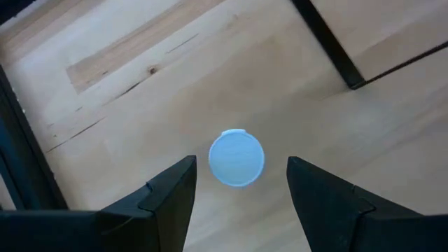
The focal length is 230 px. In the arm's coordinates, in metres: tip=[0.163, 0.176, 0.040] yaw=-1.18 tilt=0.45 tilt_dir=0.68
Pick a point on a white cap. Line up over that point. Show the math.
White cap: at (235, 154)
Going straight down, the gripper lands at: (246, 167)
Offset right in the image ≈ -0.005 m
Offset up in the image ≈ 0.006 m
Image right, in the arm's axes = (cos(yaw), sin(yaw)) = (cos(-1.18), sin(-1.18)) = (0.381, -0.925)
Image up, in the arm's axes = (-sin(yaw), cos(yaw)) = (0.925, 0.381)
Move = offset right × image right + offset up × image up = -0.005 × (0.381, -0.925) + 0.006 × (0.925, 0.381) = (0.004, 0.007) m
Target = tip + move = (0.163, 0.176) + (0.004, 0.007) = (0.167, 0.183) m
Distance to move = √(0.004² + 0.007²) = 0.008 m
Lined up to begin with (within 0.02 m)? 0.008 < 0.02, so yes
